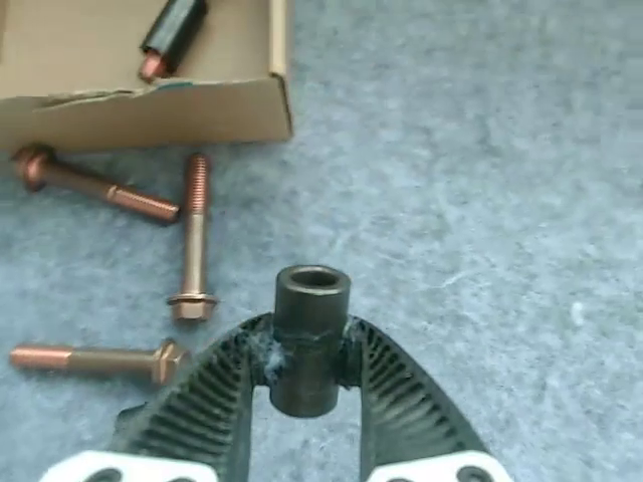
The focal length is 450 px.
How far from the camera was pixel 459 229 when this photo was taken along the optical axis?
20.0 centimetres

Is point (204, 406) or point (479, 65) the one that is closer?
point (204, 406)

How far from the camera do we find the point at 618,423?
0.179 m

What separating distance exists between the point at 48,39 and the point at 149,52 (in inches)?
2.46

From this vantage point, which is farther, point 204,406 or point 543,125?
point 543,125

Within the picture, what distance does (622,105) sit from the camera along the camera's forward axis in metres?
0.215

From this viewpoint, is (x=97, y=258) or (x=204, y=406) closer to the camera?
(x=204, y=406)

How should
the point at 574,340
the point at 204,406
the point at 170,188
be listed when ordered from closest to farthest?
the point at 204,406 < the point at 574,340 < the point at 170,188

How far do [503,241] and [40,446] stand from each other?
0.209m

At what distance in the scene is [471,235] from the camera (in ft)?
0.655

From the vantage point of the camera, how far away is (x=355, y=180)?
20.7cm

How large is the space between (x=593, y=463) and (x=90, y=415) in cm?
20.0

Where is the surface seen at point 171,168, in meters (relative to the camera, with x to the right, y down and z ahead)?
(-0.075, -0.034, 0.210)

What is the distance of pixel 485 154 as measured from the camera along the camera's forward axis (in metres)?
0.209

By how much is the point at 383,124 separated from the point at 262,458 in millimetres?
154

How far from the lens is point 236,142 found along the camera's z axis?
0.213 m

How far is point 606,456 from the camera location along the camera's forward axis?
0.578 feet

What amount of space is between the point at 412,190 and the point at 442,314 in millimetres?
57

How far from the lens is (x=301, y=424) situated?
0.594 feet

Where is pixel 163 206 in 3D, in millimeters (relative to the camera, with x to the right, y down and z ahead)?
(-74, -15, 198)

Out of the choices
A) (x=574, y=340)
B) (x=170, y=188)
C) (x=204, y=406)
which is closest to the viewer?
(x=204, y=406)

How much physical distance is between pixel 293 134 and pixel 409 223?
69mm

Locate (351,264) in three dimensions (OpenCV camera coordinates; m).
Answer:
(0.008, 0.010, 0.197)
